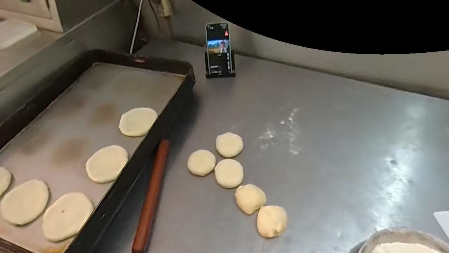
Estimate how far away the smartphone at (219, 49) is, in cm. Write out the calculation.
Edge pixels: (218, 22), (221, 76)
Real size across the view ≈ 17.8 cm
Size in the image = √((221 - 218)² + (76 - 22)²) = 54 px
Focal length ≈ 270 px
Depth = focal length × real size / size in the image = 270 × 17.8 / 54 = 89.0 cm
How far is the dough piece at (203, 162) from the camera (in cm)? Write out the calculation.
Edge pixels: (186, 163), (215, 163)
Real size across the view ≈ 7.0 cm
Size in the image = 215 - 186 = 29 px
Depth = focal length × real size / size in the image = 270 × 7.0 / 29 = 65.2 cm
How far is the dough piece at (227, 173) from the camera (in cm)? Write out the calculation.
Edge pixels: (229, 158), (229, 188)
Real size across the view ≈ 7.0 cm
Size in the image = 188 - 158 = 30 px
Depth = focal length × real size / size in the image = 270 × 7.0 / 30 = 63.0 cm
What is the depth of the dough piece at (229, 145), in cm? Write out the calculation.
Edge pixels: (215, 145), (243, 145)
Real size across the view ≈ 7.2 cm
Size in the image = 243 - 215 = 28 px
Depth = focal length × real size / size in the image = 270 × 7.2 / 28 = 69.4 cm
